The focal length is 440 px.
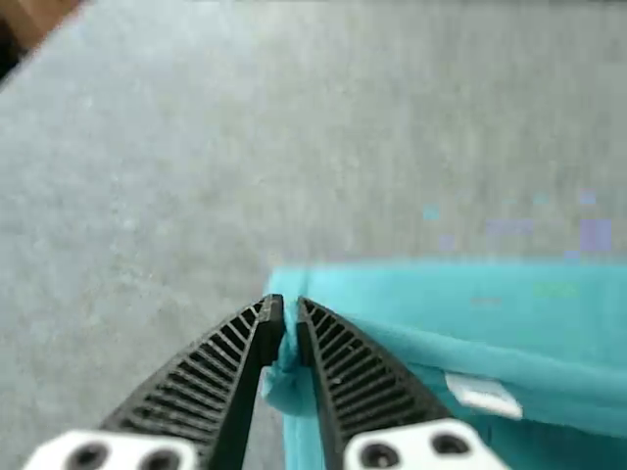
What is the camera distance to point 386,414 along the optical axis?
0.08 meters

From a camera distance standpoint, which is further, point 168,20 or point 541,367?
point 168,20

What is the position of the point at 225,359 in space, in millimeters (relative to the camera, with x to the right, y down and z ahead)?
(-18, 29, 101)

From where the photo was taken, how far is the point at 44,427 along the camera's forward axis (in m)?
0.23

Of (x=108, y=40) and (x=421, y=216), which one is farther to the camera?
(x=108, y=40)

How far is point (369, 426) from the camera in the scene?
0.263 ft

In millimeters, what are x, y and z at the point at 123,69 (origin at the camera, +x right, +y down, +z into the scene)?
(-151, -136, 376)

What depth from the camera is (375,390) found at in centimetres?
9.0

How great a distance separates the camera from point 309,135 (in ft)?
0.97

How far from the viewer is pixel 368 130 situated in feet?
0.95

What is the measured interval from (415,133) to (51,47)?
35.1 cm

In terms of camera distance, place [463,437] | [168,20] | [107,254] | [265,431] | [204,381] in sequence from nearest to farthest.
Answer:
[463,437]
[204,381]
[265,431]
[107,254]
[168,20]

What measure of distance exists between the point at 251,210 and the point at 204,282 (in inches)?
2.08

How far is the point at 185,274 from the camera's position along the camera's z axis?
25.9 centimetres

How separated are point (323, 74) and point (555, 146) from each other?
0.526 feet

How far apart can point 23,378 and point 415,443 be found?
0.817ft

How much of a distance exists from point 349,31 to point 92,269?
0.822 feet

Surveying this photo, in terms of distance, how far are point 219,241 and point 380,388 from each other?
189 millimetres

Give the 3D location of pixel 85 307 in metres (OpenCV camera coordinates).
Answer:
(-0.127, 0.045, 0.260)

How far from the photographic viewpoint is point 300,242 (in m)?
0.26

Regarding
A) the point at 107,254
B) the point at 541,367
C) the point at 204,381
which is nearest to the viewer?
the point at 204,381

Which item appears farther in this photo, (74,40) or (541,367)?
(74,40)

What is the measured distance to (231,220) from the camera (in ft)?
0.89
